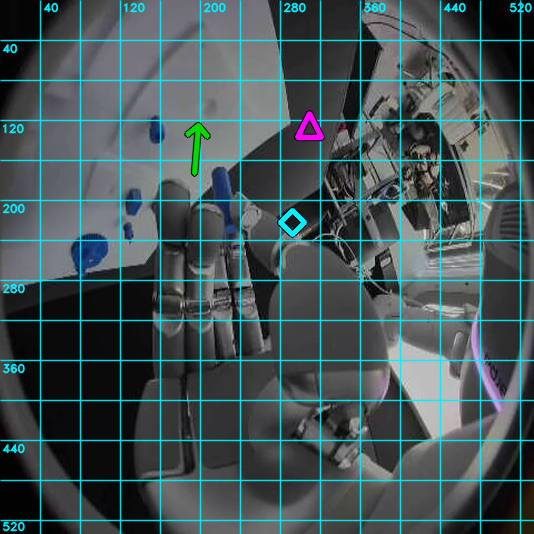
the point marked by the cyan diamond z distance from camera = 1331mm
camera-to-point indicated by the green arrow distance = 119mm
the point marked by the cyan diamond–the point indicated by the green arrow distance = 1278mm
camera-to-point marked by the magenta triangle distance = 205mm
